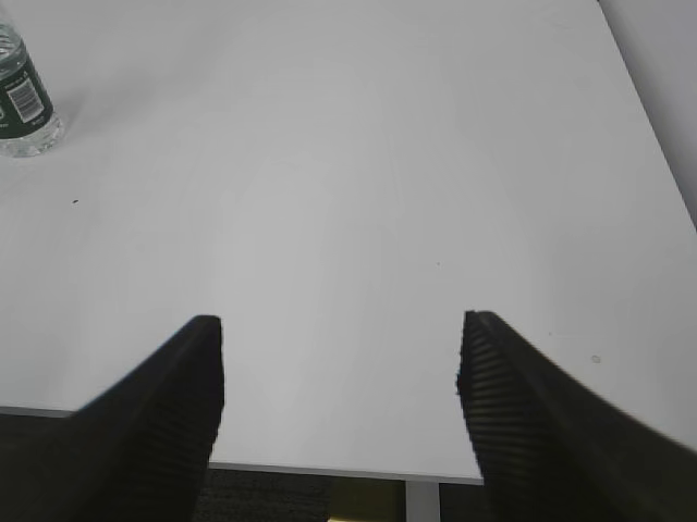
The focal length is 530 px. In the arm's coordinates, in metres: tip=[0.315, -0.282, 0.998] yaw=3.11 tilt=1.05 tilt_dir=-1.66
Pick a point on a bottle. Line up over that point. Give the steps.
Bottle: pixel (29, 122)
Where the gripper would land: (295, 519)
Offset right in the picture ~ -0.223 m
Offset up in the picture ~ 0.278 m
Picture right, in the arm's axes = (cos(yaw), sin(yaw)) = (cos(3.11), sin(3.11)) = (-1.000, 0.032)
Picture up, in the arm's axes = (-sin(yaw), cos(yaw)) = (-0.032, -1.000)
Move = offset right * picture right + offset up * picture up = -0.223 * (-1.000, 0.032) + 0.278 * (-0.032, -1.000) = (0.214, -0.285) m
New position = tip + move = (0.315, -0.282) + (0.214, -0.285) = (0.529, -0.567) m
Distance to move = sqrt(0.214**2 + (-0.285)**2) = 0.356 m
Lined up to begin with (within 0.02 m)? 0.356 >= 0.02, so no
